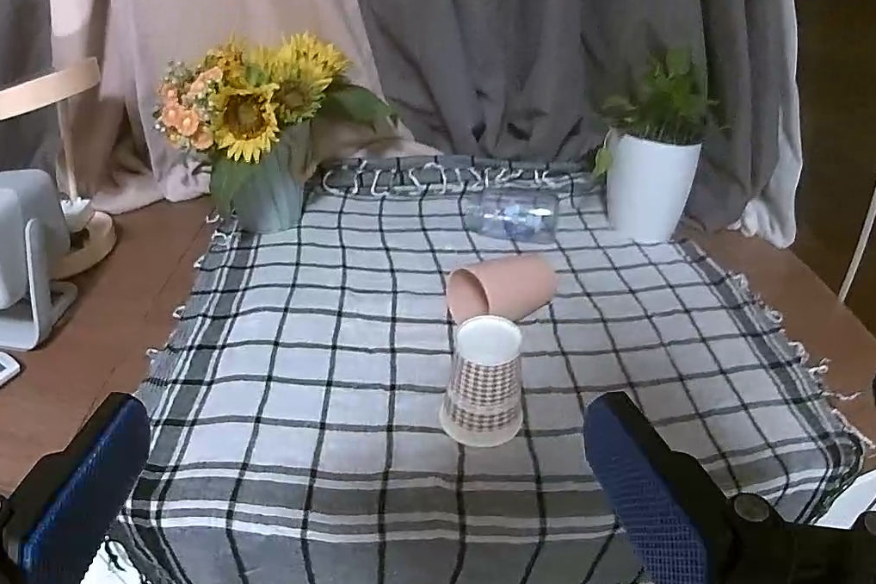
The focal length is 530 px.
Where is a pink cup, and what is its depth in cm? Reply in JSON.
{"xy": [502, 288], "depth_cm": 51.5}
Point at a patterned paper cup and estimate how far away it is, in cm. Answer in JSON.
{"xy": [483, 382], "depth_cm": 38.8}
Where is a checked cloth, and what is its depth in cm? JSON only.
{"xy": [339, 351], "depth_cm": 52.9}
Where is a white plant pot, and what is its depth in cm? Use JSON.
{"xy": [653, 188], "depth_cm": 64.3}
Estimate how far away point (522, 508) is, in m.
0.351
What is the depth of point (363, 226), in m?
0.764
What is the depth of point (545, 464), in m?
0.387
